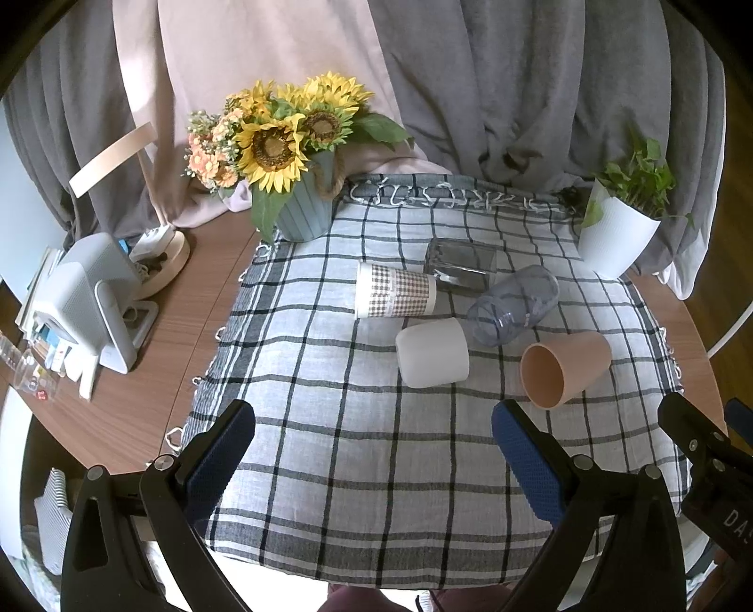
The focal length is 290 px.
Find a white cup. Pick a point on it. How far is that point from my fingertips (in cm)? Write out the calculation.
Where the fingertips would meet: pixel (372, 394), depth ≈ 13.1 cm
White cup: pixel (432, 351), depth ≈ 27.4 cm
Ahead = object depth - fingertip depth = 27.4 - 13.1 = 14.3 cm
Right of the fingertips ≈ 5.8 cm
Down from the fingertips ≈ -0.3 cm
Straight-line distance = √(ahead² + right² + down²) = √(14.3² + 5.8² + (-0.3)²) = 15.4 cm
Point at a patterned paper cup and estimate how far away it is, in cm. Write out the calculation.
Pixel: (385, 292)
Edges: (355, 289), (436, 294)
Size in the image = √((436 - 355)² + (294 - 289)²) = 81 px
Actual size ≈ 9.5 cm
Depth = focal length · actual size / size in the image = 290 · 9.5 / 81 = 34.0 cm
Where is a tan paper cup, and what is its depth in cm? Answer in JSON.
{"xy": [555, 377], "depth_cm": 29.2}
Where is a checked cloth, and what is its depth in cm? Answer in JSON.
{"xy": [364, 479], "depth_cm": 25.6}
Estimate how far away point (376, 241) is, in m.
0.47
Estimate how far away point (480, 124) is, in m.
0.40
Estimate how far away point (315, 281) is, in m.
0.42
